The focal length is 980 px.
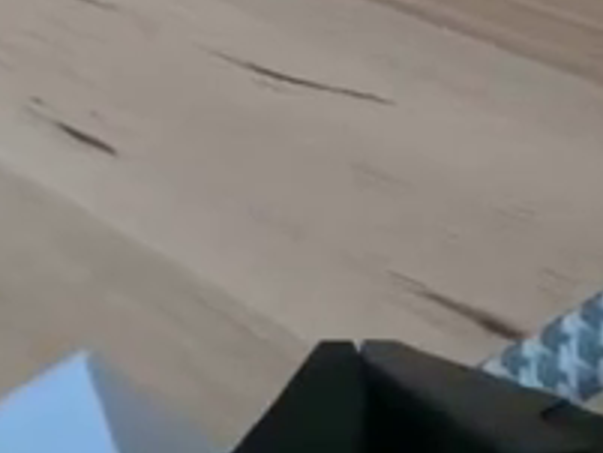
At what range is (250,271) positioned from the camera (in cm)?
16.0

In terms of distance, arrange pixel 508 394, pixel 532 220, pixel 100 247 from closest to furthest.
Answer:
pixel 508 394
pixel 532 220
pixel 100 247

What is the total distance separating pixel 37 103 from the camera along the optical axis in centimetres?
20.1

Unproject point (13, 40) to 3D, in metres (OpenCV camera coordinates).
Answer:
(-0.065, -0.042, 0.216)

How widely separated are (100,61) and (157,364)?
0.249ft

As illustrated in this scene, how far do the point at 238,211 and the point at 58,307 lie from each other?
0.118 feet

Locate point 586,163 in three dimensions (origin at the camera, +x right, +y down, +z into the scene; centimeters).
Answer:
(4.3, -1.0, 15.1)

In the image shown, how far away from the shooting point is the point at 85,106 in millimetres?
196

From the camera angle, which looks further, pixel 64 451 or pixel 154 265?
pixel 154 265

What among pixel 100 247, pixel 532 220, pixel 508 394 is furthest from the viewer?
pixel 100 247

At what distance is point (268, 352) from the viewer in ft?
0.49

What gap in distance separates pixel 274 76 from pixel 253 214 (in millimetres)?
31

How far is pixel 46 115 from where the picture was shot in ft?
0.65

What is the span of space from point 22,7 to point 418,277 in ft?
0.41

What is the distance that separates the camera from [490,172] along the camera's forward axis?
156mm

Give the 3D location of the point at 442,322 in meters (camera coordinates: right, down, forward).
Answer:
(0.020, 0.014, 0.144)

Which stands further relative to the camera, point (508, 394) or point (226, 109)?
point (226, 109)

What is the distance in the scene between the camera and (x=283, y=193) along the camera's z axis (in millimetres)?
167

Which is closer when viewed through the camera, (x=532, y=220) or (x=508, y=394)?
(x=508, y=394)

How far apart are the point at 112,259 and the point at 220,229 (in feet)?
0.07

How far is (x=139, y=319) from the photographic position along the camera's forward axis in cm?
16.2

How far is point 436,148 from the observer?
161 mm
